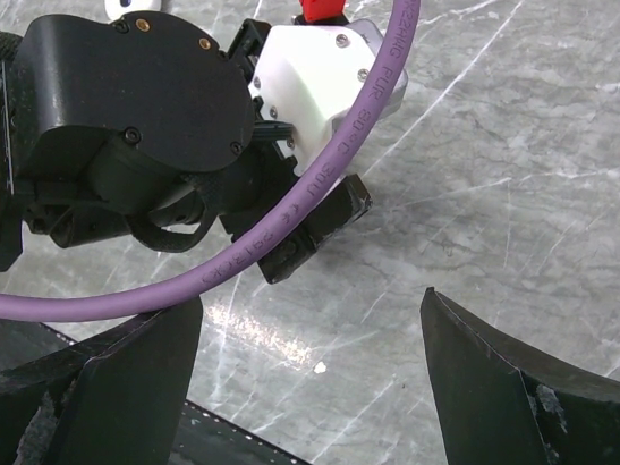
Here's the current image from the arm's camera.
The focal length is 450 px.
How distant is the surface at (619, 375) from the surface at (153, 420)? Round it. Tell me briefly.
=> Roughly 13 inches.
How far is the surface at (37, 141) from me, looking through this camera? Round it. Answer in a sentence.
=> I'd estimate 5 inches.
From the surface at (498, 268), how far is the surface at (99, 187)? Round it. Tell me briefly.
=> Looks like 11 inches.
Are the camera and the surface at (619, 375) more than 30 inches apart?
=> no
